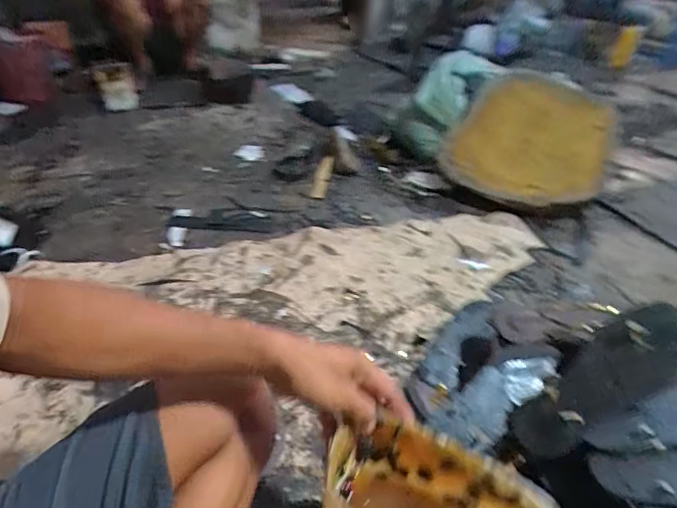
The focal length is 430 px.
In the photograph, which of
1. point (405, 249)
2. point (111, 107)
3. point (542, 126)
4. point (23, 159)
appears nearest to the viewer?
point (405, 249)

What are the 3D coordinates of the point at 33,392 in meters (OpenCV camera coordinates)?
(-0.506, 0.229, 0.680)

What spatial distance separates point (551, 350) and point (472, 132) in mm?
751

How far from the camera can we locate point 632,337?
52.9 centimetres

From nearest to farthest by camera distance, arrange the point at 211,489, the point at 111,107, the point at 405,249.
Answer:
1. the point at 211,489
2. the point at 405,249
3. the point at 111,107

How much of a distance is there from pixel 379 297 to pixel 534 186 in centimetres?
63.7

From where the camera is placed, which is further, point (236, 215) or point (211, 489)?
point (236, 215)

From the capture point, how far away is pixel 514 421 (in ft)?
1.85

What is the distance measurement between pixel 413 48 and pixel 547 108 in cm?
122.7

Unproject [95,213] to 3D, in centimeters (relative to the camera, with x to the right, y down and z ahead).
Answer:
(-65.4, -10.8, 111.0)

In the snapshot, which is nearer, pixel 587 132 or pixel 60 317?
pixel 60 317

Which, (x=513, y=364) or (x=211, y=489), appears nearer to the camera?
(x=211, y=489)

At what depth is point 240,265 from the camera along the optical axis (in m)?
0.98

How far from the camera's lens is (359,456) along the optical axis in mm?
438

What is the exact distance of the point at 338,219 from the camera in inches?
47.62

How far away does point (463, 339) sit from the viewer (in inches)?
31.51

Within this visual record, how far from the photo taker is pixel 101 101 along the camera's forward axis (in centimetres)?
187.0

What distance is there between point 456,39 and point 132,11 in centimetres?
176.9

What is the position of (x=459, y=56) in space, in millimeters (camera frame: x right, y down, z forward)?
(396, -654, 1447)

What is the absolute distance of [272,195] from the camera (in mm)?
1243

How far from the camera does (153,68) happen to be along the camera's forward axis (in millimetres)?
2257

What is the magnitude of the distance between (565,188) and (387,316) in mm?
722

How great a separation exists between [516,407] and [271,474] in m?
0.35
